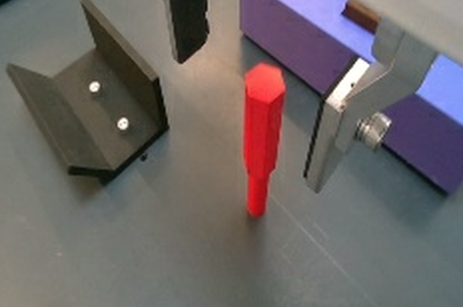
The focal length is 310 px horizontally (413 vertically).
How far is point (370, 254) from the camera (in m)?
0.227
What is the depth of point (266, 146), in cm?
18.1
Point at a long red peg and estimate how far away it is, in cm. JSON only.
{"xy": [264, 86], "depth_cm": 16.5}
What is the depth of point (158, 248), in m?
0.234
